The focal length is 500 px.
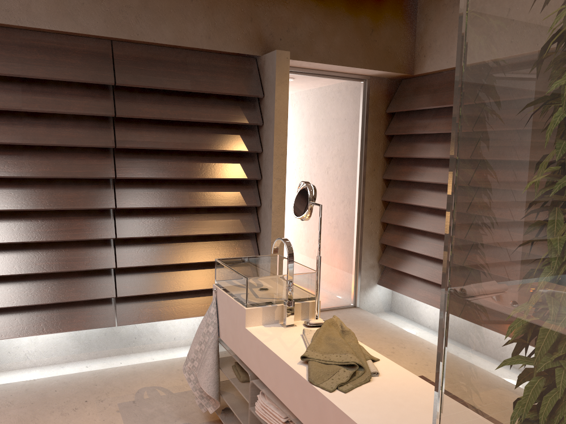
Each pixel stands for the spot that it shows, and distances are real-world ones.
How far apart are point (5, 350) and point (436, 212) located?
3.13m

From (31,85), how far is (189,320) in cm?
184

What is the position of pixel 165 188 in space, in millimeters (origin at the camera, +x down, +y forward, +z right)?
(-157, 3310, -771)

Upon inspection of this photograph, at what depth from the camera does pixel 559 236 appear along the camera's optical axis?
31.5 inches

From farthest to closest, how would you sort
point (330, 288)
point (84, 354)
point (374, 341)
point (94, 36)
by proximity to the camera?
point (330, 288)
point (374, 341)
point (84, 354)
point (94, 36)

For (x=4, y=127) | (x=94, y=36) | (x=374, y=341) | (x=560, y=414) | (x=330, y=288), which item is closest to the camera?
(x=560, y=414)

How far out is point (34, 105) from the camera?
288cm

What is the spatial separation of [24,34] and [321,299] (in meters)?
2.90

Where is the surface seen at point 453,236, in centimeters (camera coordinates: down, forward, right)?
(5, 100, 34)

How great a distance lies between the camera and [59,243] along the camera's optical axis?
3086mm

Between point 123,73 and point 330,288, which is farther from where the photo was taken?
point 330,288

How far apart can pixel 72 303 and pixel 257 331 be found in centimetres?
168

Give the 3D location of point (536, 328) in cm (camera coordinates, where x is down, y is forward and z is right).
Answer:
(20, 84, 42)

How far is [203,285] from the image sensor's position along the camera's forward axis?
344 centimetres

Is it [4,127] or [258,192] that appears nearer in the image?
[4,127]

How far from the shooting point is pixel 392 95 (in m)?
4.34

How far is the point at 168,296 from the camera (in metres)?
3.41

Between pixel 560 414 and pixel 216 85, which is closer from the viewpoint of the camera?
pixel 560 414

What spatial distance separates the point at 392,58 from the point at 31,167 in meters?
2.74

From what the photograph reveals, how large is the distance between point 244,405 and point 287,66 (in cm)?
214

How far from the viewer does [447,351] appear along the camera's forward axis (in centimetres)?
103

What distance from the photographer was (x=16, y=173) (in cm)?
287

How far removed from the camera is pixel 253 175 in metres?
3.51
